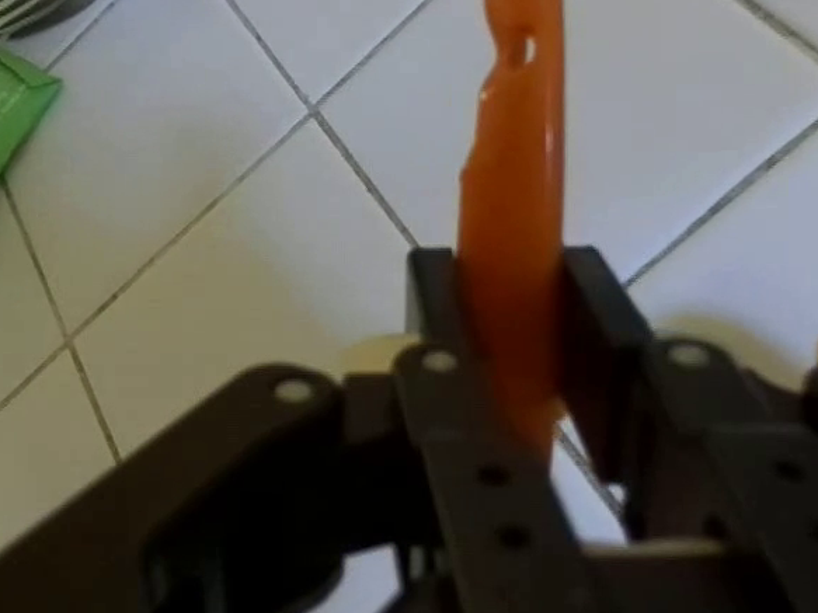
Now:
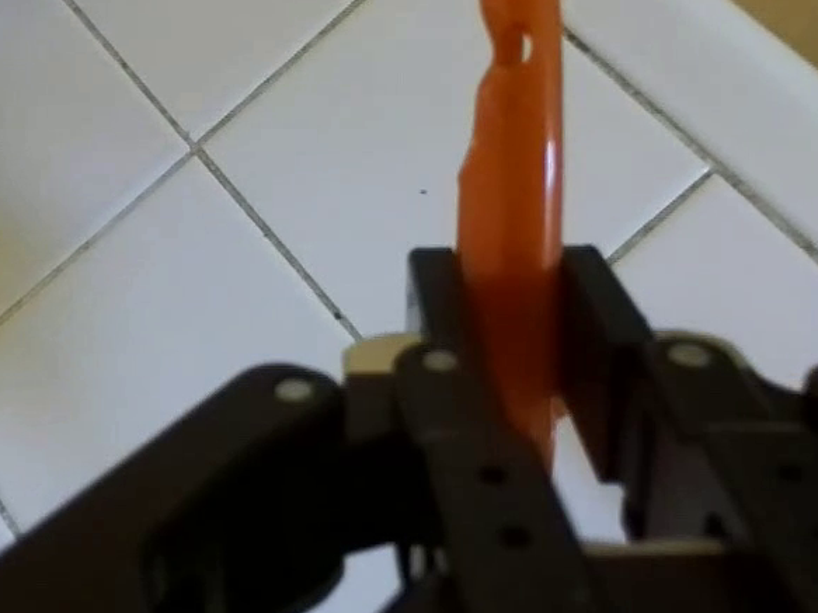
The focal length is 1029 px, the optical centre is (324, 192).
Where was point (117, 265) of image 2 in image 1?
[234, 224]
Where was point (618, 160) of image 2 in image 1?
[739, 90]
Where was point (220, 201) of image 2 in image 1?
[330, 159]
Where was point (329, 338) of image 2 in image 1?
hidden
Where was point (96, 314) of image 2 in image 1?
[212, 271]
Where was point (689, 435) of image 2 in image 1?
on the gripper
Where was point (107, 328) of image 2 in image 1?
[220, 284]
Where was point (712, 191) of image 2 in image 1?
out of view
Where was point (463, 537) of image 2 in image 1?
on the gripper
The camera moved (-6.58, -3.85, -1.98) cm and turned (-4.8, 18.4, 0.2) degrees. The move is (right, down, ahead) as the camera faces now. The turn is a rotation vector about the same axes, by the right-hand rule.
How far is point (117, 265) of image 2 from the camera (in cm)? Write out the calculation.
In image 1: (234, 224)
Lens distortion: small
With the camera's turn undone = (234, 224) rotated by (4.8, -18.4, -0.2) degrees = (-122, 137)
Parallax in x = -122 - 117 = -239 px
Pixels from centre = -122 - 324 = -446 px
Depth = (focal length * move right - pixels from centre * move ahead) / parallax = (1029 * (-6.58) - (-446) * (-1.98)) / (-239) = (-6770.82 - 883.08) / (-239) = -7653.9 / (-239) = 32.0 cm
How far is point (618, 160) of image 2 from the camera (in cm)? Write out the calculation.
In image 1: (739, 90)
Lens distortion: small
With the camera's turn undone = (739, 90) rotated by (4.8, -18.4, -0.2) degrees = (390, 11)
Parallax in x = 390 - 618 = -228 px
Pixels from centre = 390 - 324 = 66 px
Depth = (focal length * move right - pixels from centre * move ahead) / parallax = (1029 * (-6.58) - 66 * (-1.98)) / (-228) = (-6770.82 - (-130.68)) / (-228) = -6640.14 / (-228) = 29.1 cm
